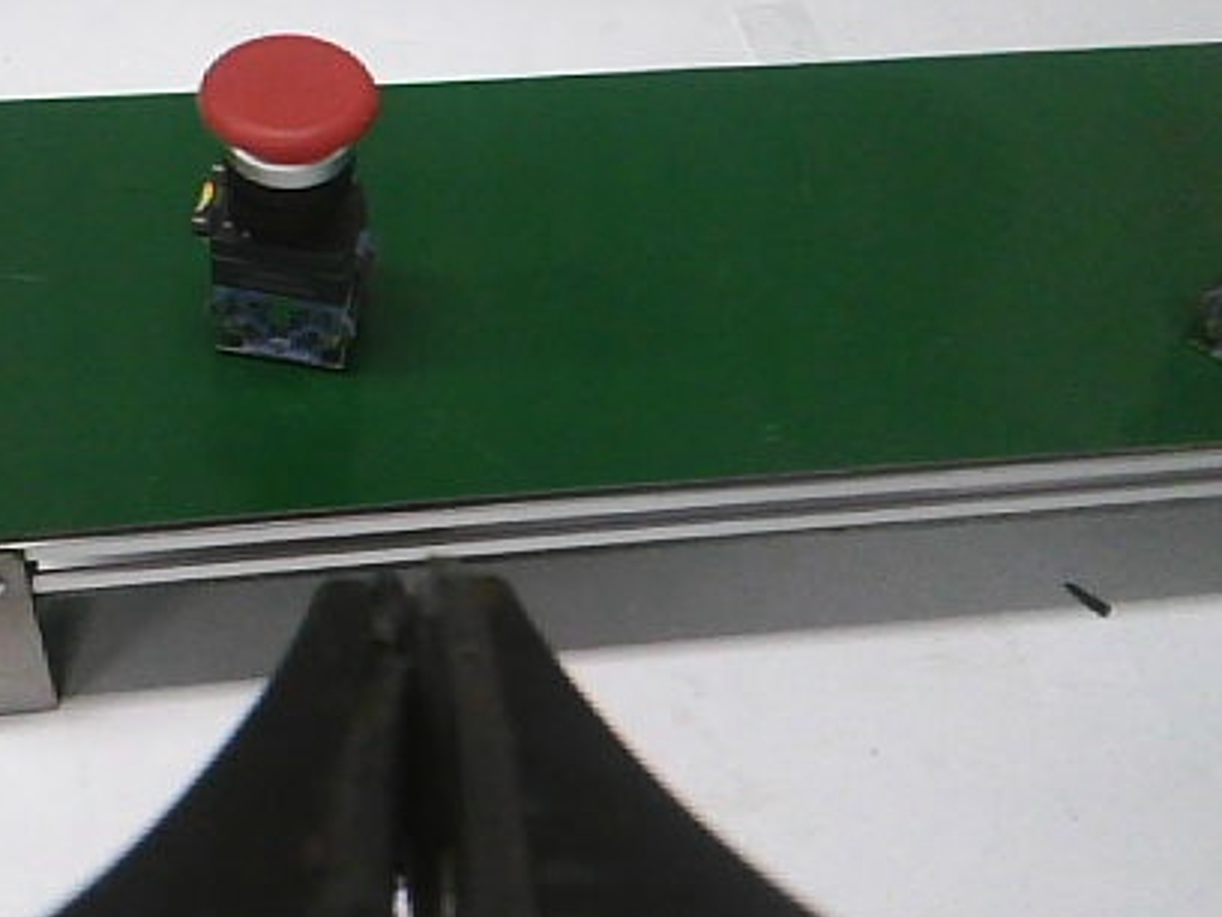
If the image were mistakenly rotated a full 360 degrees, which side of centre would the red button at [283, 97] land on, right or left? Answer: Left.
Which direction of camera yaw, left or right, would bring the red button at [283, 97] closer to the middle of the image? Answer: Left.
